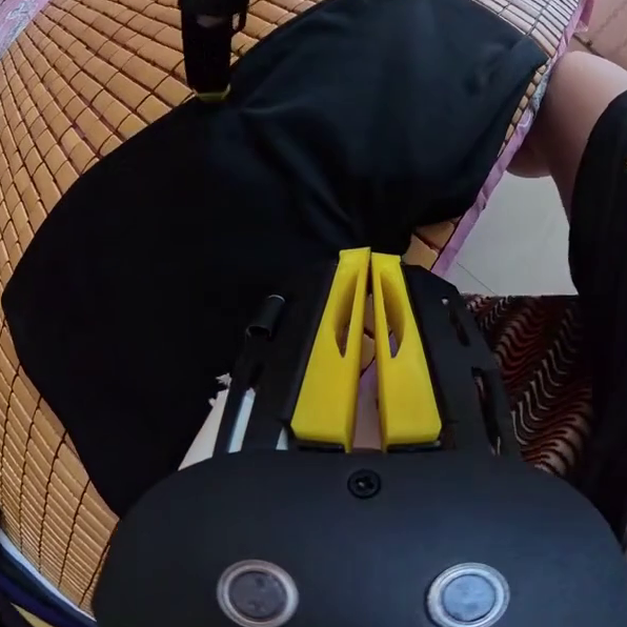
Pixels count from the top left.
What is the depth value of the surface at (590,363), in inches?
8.6 inches.

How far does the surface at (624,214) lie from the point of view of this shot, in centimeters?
14.4 centimeters.

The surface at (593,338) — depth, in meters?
0.203 meters.

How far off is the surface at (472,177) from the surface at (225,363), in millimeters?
232 millimeters.

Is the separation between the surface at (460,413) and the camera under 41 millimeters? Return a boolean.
False

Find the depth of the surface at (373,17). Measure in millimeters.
190 millimeters.

